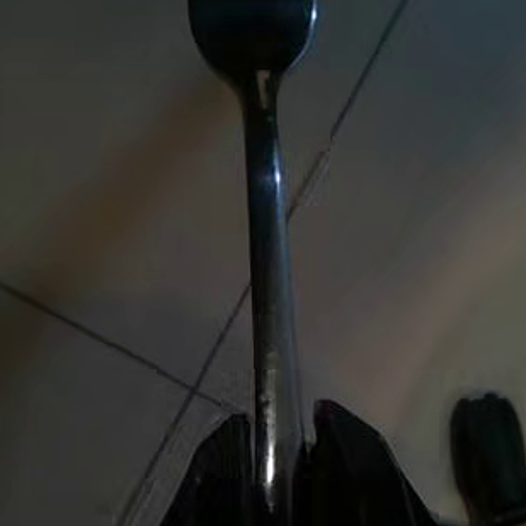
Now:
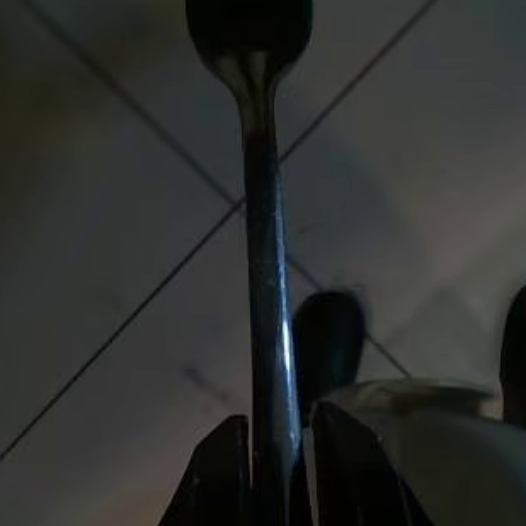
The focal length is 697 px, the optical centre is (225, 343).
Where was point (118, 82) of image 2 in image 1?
[30, 348]
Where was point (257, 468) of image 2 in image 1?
on the gripper
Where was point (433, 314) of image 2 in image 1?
hidden
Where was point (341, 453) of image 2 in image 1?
on the gripper
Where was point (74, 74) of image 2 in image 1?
out of view
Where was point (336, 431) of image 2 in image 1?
on the gripper
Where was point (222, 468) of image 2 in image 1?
on the gripper
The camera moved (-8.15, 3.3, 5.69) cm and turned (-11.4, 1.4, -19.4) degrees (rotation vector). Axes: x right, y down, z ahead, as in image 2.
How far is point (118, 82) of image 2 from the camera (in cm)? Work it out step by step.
In image 1: (30, 348)
Lens distortion: small
With the camera's turn undone = (30, 348) rotated by (11.4, -1.4, 19.4) degrees = (40, 139)
Disparity in x = 40 - 118 = -78 px
Pixels from centre = 40 - 225 = -185 px
Depth = (focal length * move right - pixels from centre * move ahead) / disparity = (697 * (-8.15) - (-185) * 5.69) / (-78) = (-5680.55 - (-1052.65)) / (-78) = -4627.9 / (-78) = 59.3 cm
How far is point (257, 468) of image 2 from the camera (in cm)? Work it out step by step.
In image 1: it moves with the camera, so can't triangulate
Estimated depth ~ 9.7 cm
